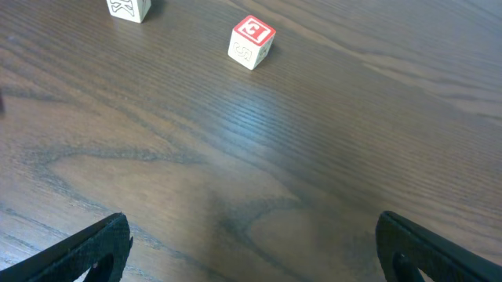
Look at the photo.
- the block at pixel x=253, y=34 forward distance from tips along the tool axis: 0.167 metres
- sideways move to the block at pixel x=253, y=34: right by 0.003 metres
